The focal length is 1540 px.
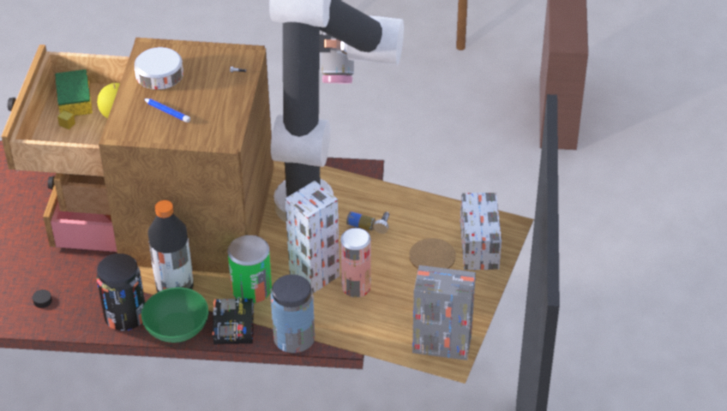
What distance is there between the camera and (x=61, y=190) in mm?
2770

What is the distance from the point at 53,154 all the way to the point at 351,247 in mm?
550

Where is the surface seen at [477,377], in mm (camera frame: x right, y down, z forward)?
(269, 407, 3645)

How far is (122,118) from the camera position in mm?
2698

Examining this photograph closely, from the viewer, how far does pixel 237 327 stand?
2.715 m

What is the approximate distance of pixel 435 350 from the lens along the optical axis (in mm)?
2691

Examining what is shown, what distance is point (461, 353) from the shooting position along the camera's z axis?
2.683 m

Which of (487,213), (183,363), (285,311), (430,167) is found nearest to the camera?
(285,311)

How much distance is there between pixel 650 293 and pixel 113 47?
5.761 feet

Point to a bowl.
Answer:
(175, 314)

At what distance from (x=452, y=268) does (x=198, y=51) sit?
24.25 inches

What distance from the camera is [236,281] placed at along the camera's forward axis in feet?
9.049

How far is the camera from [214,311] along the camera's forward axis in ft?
8.997

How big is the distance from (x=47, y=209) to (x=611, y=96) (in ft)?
6.650

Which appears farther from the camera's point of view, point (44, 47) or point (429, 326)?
point (44, 47)

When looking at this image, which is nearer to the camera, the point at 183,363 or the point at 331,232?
the point at 331,232

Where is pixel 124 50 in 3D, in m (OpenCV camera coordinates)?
(-0.703, -0.456, 4.531)

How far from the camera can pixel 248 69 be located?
279.1 centimetres

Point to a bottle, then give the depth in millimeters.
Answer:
(170, 249), 2709 millimeters
